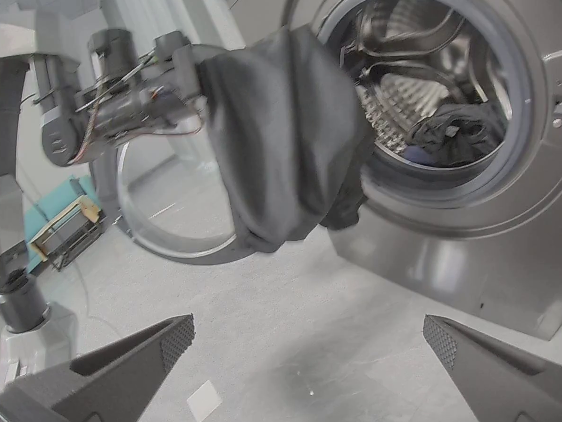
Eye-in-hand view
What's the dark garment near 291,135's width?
0.145 m

